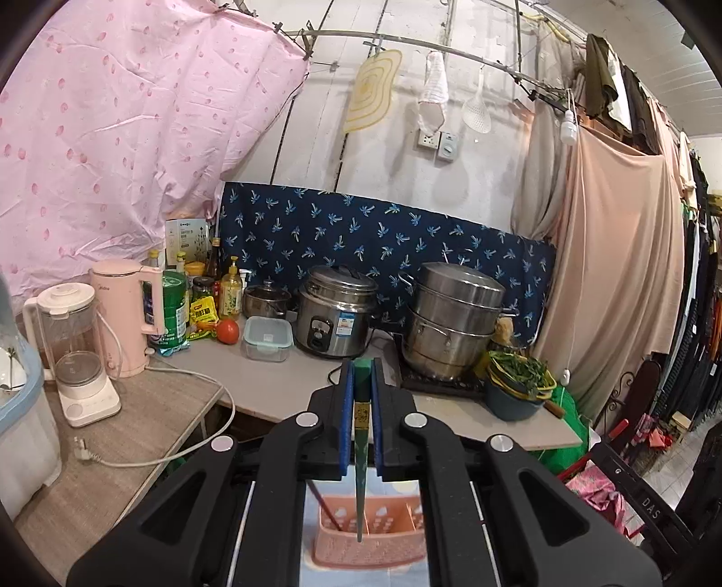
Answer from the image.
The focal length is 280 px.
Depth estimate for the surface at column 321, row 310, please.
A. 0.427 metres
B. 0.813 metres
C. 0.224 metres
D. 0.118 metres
B
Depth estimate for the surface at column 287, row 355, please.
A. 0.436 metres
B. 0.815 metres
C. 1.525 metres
B
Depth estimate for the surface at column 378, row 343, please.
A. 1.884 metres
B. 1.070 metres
B
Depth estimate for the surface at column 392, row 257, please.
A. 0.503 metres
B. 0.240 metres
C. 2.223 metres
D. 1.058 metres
D
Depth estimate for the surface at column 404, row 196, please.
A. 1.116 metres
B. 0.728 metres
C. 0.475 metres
A
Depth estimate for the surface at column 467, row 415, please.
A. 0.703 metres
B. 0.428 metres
A
